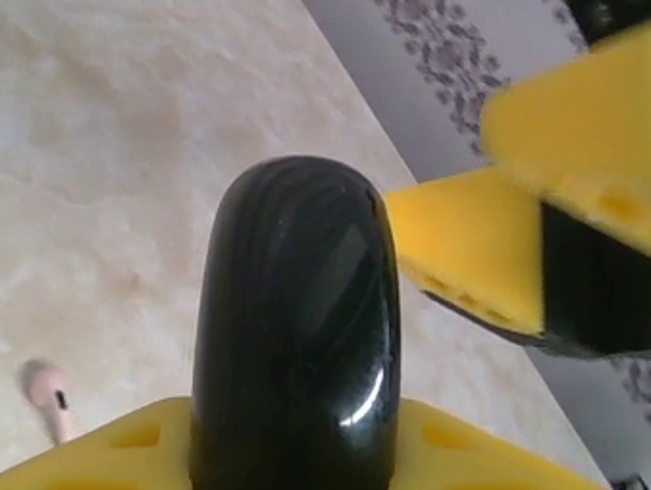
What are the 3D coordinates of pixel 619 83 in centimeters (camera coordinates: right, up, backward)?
(5.5, 3.0, -14.3)

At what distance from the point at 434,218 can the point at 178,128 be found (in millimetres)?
264

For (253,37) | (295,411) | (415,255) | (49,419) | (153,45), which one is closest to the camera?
(295,411)

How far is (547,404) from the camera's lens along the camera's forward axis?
67.8cm

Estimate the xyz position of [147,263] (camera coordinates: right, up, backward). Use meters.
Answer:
(-0.091, -0.009, -0.386)

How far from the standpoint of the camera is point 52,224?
35.1 cm

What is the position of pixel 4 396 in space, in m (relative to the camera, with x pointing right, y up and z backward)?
(-0.125, -0.059, -0.294)

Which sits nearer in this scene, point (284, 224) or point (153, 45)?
point (284, 224)

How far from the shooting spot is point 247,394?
0.068 metres

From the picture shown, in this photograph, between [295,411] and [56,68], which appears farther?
[56,68]

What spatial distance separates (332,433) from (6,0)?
39.9cm

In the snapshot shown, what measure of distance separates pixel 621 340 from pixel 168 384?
0.687 ft

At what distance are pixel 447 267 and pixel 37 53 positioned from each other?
27.4 cm

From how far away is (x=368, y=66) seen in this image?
2.521ft

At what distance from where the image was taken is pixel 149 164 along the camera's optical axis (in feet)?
1.389

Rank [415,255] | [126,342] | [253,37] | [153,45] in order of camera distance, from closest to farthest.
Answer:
[415,255] → [126,342] → [153,45] → [253,37]

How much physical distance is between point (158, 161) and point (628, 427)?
1.760 feet

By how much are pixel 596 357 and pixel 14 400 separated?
0.700 ft

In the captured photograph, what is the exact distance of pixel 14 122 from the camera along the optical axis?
0.361 m

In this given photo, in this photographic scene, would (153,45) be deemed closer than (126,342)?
No

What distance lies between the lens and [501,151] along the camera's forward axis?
6.03 inches

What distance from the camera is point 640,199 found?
14.1 centimetres

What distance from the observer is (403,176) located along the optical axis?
2.251ft
